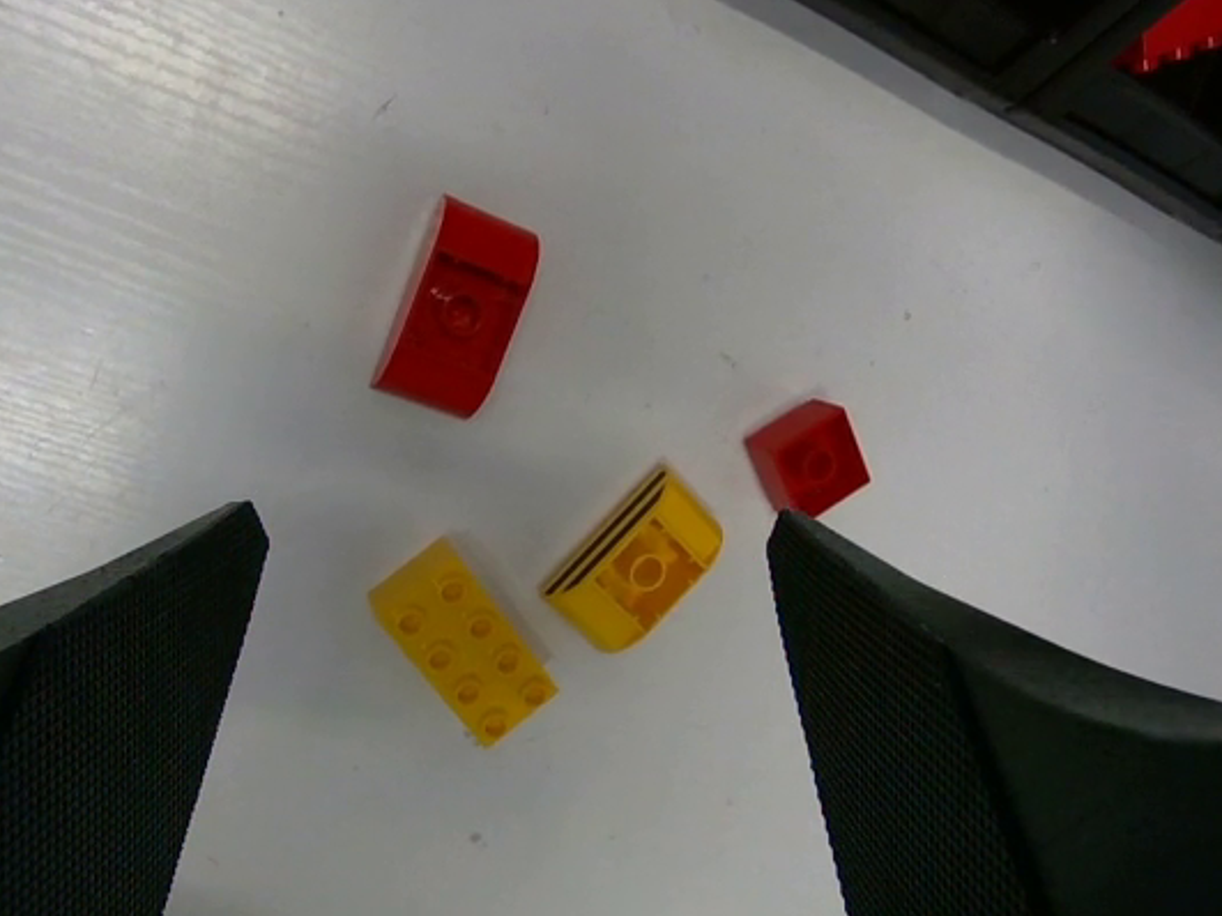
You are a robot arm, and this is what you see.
Input: The length of the red curved lego at [449, 339] is what? Measure in centimeters.
Output: about 5.9 cm
Input: I'd like the real length of the yellow studded lego at [440, 615], please. Measure in centimeters.
Output: about 6.6 cm
Input: Width across the yellow studded lego at [440, 615], please. Measure in centimeters.
Output: about 3.0 cm
Input: Checking: how far is the red curved lego at [449, 339] from the yellow studded lego at [440, 615]? Measure in centimeters.
Output: about 8.7 cm
Input: Does the red curved lego at [449, 339] have a width larger than 2 cm?
Output: yes
Input: How far is the yellow studded lego at [440, 615] from where the picture was taken? Measure in centimeters.
Output: about 28.3 cm
